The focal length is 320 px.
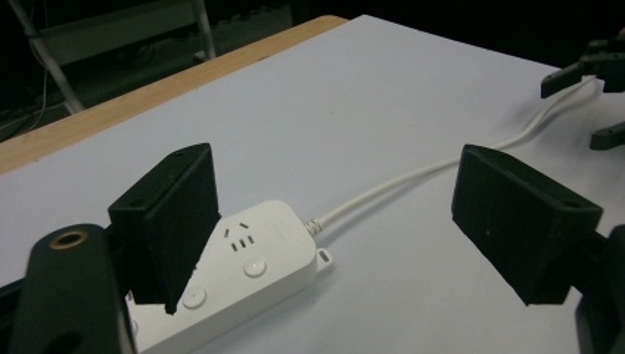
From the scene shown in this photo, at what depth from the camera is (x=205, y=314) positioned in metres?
0.195

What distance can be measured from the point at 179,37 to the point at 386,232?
2.359 metres

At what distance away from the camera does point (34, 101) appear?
63.46 inches

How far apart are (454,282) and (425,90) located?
0.289 meters

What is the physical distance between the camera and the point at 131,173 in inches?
12.98

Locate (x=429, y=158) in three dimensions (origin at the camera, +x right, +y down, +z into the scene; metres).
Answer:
(0.126, -0.020, 0.344)

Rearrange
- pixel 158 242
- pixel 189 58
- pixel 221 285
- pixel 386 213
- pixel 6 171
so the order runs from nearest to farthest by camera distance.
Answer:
pixel 158 242, pixel 221 285, pixel 386 213, pixel 6 171, pixel 189 58

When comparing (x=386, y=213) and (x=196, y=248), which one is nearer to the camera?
(x=196, y=248)

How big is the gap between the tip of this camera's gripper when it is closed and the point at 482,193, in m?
0.044

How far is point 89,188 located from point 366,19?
1.869 ft

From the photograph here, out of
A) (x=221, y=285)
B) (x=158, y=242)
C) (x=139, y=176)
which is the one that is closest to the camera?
(x=158, y=242)

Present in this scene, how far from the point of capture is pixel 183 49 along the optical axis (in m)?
2.070

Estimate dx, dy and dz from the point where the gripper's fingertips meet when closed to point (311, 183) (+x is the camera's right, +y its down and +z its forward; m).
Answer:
(-0.011, 0.004, 0.207)

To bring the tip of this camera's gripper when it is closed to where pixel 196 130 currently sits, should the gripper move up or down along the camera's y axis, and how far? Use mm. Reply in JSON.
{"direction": "up", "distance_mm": 58}

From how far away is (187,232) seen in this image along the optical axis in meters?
0.086

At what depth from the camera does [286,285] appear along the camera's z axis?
22.1 centimetres

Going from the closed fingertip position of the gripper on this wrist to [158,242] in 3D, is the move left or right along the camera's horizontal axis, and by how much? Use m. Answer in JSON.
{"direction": "left", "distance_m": 0.045}

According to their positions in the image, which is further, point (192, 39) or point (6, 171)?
point (192, 39)

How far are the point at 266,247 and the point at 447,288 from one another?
5.49 inches

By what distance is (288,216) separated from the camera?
248 millimetres

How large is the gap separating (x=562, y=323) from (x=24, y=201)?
0.464 metres

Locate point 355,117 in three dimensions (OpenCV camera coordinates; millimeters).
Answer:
(54, -75, 400)

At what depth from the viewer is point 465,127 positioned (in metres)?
0.383

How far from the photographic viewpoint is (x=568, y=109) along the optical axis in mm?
408

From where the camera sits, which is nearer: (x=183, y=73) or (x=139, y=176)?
(x=139, y=176)

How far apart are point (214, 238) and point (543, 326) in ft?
0.784

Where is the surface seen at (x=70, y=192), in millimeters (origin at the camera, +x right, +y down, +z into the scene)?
(-238, 15, 311)
